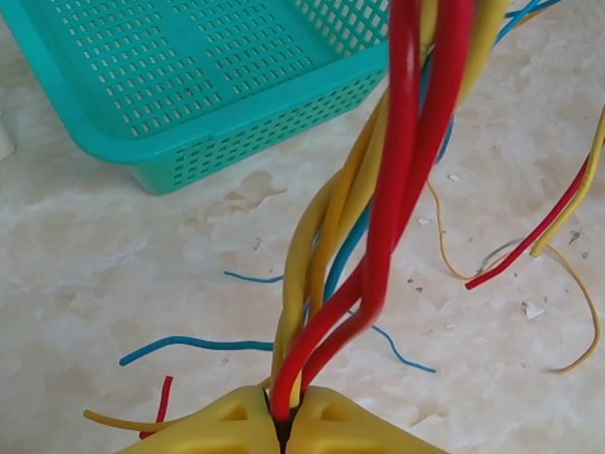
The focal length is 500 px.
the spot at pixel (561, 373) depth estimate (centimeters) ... 33.6
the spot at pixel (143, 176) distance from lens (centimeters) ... 31.7
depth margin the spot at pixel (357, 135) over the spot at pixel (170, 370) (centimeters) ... 10.7
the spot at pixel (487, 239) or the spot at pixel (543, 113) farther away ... spot at pixel (543, 113)
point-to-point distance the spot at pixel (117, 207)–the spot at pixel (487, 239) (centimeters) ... 27.2
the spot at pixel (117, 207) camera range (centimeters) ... 34.8
